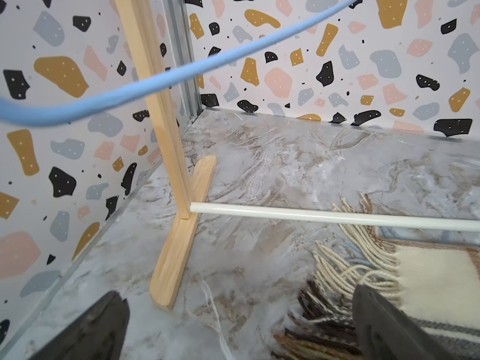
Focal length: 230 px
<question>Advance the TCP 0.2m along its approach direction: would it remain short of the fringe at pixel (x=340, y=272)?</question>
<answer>no</answer>
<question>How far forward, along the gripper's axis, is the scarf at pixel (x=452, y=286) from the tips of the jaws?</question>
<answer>78mm</answer>
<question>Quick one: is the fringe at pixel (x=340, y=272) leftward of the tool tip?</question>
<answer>no</answer>
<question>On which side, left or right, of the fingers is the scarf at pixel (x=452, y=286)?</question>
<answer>right</answer>
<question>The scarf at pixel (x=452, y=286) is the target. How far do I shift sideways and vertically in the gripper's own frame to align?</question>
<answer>right by 188mm, down by 93mm</answer>
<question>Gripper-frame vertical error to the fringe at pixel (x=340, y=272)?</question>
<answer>down by 119mm</answer>
